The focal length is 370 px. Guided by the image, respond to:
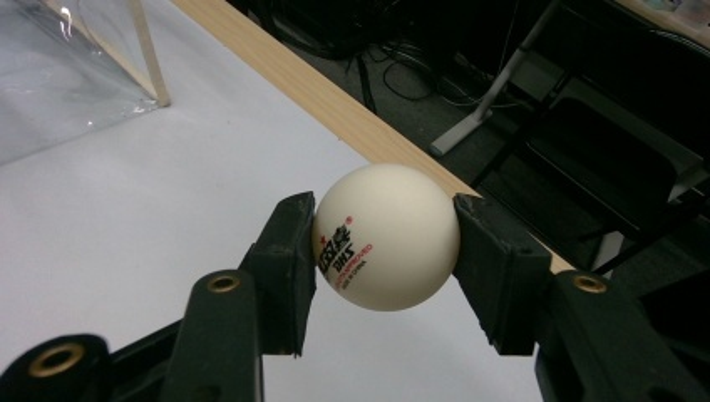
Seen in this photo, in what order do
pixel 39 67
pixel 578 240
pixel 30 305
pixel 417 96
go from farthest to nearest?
pixel 417 96 > pixel 578 240 > pixel 39 67 > pixel 30 305

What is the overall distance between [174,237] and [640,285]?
64.76 inches

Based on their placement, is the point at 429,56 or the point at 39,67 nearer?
the point at 39,67

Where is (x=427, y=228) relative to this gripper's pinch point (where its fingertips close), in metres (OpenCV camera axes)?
(0.008, 0.000, -0.028)

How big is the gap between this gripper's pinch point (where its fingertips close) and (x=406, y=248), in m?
0.030

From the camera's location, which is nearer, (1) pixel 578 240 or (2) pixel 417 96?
(1) pixel 578 240

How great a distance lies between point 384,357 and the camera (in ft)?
0.910

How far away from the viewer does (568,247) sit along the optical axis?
1.364 meters

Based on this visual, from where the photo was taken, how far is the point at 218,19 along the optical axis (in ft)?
1.705

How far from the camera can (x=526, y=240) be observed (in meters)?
0.075

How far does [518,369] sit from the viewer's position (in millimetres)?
301

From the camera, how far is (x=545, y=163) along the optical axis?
0.935m

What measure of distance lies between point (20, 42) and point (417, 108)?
4.645ft

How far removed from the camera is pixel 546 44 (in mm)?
1356

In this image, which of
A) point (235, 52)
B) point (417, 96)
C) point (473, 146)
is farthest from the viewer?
point (417, 96)

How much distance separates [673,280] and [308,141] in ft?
5.560

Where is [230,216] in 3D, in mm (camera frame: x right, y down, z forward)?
(-107, 14, 314)

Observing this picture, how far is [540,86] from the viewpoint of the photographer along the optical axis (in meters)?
1.404

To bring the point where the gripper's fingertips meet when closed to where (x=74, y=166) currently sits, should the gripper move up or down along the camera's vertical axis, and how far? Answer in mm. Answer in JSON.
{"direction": "up", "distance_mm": 35}

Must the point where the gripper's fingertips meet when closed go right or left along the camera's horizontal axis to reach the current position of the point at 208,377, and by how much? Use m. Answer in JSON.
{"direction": "left", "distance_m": 0.028}

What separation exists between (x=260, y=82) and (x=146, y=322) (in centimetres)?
29.5

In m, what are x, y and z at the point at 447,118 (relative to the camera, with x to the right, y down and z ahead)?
(0.420, -0.369, 1.633)

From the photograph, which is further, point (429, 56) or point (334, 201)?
point (429, 56)

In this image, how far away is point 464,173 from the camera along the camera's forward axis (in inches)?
56.58

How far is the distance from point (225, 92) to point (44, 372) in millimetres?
400

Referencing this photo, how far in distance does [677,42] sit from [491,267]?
84.7 centimetres

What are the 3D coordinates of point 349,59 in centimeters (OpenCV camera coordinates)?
(-2.5, -66.3, 171.0)
